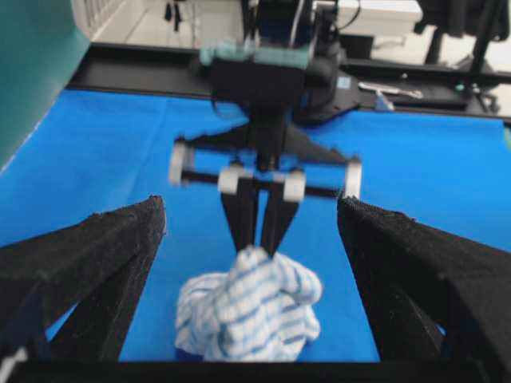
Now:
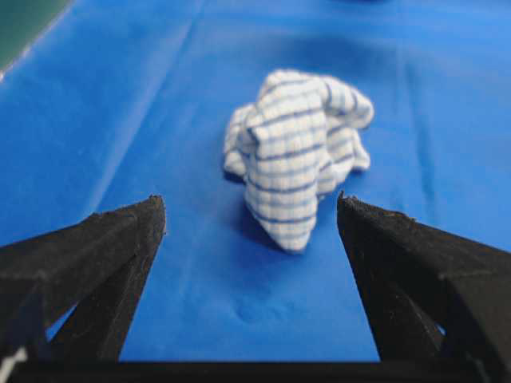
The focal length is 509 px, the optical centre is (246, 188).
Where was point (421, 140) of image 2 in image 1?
hidden
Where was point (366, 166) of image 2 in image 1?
[319, 335]
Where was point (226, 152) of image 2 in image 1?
[175, 331]
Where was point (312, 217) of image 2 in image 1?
out of view
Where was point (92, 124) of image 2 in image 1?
hidden
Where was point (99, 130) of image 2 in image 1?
hidden
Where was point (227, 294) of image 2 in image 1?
out of view
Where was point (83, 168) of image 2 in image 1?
hidden
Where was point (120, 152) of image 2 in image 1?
hidden
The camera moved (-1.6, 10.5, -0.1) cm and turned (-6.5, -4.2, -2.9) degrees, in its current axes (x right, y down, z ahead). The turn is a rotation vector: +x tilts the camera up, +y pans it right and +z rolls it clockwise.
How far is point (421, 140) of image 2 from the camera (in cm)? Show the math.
Match in image 1: hidden, so can't triangulate
Depth by eye ≈ 49.9 cm
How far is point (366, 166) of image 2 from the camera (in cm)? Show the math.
Match in image 1: (319, 335)
Lens distortion: small
With the camera's turn undone = (319, 335) rotated by (6.5, 4.2, 2.9) degrees = (349, 280)
Parallax in y = 280 - 166 = 114 px
Pixels from centre = 280 - 188 = 92 px
Depth = (focal length * move down - pixels from centre * move ahead) / parallax = (509 * 10.5 - 92 * (-0.1)) / 114 = (5344.5 - (-9.2)) / 114 = 5353.7 / 114 = 47.0 cm
